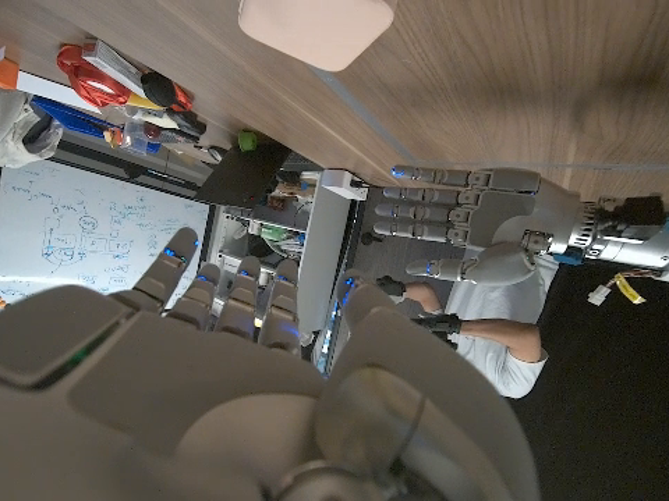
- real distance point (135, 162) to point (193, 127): 94.5 cm
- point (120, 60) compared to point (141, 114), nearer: Point (120, 60)
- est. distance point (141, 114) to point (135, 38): 37.4 cm
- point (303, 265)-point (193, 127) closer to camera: Point (193, 127)
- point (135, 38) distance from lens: 34.7 cm
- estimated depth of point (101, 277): 132.1 cm
